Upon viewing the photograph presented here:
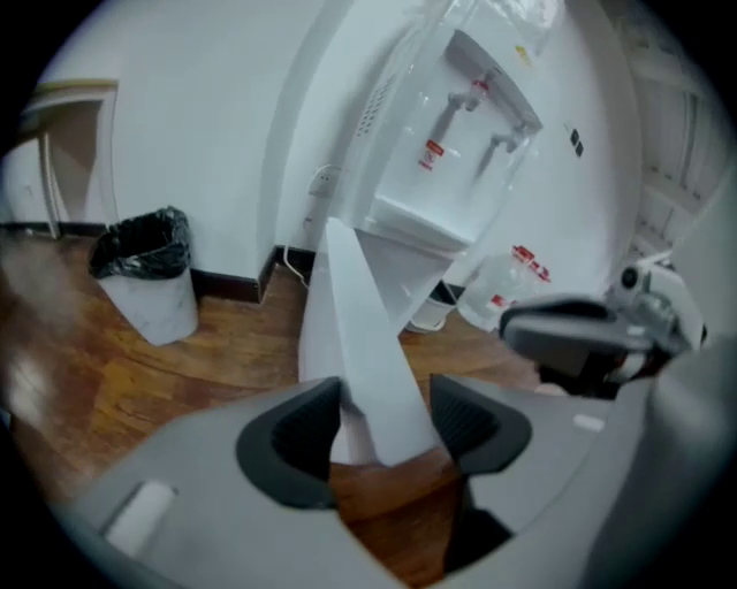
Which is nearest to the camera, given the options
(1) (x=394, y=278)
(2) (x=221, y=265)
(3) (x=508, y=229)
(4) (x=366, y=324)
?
(4) (x=366, y=324)

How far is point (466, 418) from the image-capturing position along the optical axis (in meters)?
0.071

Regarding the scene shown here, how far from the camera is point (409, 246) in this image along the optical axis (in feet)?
0.967

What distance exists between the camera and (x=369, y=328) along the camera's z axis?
12.5cm

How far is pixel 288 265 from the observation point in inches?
26.42

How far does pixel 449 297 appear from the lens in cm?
68.1

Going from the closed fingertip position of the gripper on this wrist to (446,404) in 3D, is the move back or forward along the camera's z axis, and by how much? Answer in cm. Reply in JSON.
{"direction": "back", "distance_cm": 2.1}

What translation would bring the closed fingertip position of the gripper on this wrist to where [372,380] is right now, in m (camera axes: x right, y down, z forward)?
(-0.007, 0.003, -0.006)

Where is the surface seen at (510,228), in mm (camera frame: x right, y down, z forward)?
(805, -365, 809)

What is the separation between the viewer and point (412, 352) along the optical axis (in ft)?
1.963

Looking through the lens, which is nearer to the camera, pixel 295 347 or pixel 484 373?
pixel 295 347

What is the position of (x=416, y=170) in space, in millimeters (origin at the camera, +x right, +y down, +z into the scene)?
(70, -187, 232)

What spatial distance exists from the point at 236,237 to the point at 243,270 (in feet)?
0.337

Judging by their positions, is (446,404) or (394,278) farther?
(394,278)

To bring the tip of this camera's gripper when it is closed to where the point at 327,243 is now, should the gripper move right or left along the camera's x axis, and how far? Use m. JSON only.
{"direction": "left", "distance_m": 0.056}

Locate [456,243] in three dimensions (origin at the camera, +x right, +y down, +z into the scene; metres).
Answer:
(0.158, -0.089, 0.295)

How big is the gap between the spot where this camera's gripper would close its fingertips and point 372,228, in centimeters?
20.6

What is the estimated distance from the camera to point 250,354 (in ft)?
1.263

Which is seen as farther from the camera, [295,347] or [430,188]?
[295,347]

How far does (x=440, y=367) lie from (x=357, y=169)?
2.124ft

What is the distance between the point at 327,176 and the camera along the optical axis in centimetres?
51.9

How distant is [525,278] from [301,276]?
111.3 cm

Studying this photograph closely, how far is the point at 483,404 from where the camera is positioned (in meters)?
0.064

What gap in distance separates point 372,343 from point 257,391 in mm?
399

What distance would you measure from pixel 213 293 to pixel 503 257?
129.8 centimetres

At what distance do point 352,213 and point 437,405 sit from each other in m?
0.239

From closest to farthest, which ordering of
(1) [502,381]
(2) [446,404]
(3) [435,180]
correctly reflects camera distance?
(2) [446,404], (3) [435,180], (1) [502,381]
